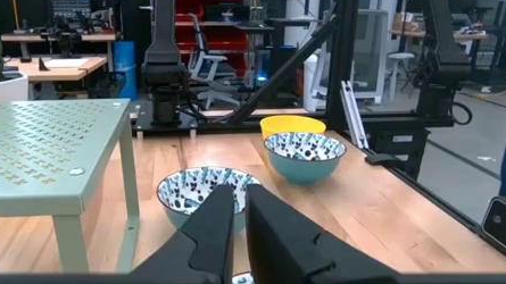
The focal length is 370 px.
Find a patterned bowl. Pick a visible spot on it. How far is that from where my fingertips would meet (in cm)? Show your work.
Where the fingertips would meet: at (242, 204), depth: about 11.0 cm
Patterned bowl: at (312, 165), depth: about 49.3 cm
Ahead = object depth - fingertip depth = 49.3 - 11.0 = 38.3 cm
Right of the fingertips: about 12.9 cm
Down from the fingertips: about 1.5 cm
Distance = sqrt(ahead^2 + right^2 + down^2) = sqrt(38.3^2 + 12.9^2 + 1.5^2) = 40.4 cm
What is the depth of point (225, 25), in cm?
397.3
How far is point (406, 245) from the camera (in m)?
0.406
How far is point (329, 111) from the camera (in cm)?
79.9
